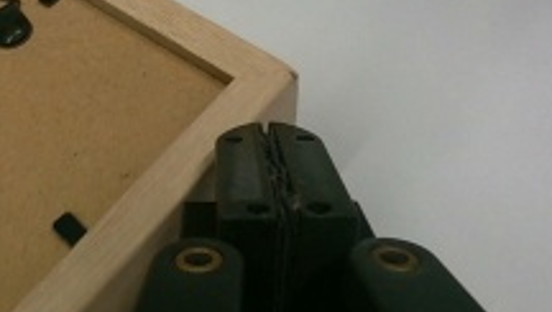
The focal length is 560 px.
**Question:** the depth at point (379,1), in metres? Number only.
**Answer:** 0.162

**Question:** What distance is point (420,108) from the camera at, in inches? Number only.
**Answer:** 5.7

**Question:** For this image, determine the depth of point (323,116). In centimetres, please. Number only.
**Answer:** 14.2

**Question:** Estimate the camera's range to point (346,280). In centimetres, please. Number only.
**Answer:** 7.2

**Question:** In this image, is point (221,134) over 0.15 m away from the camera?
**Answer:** Nope.

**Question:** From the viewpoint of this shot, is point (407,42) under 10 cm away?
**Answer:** Nope.

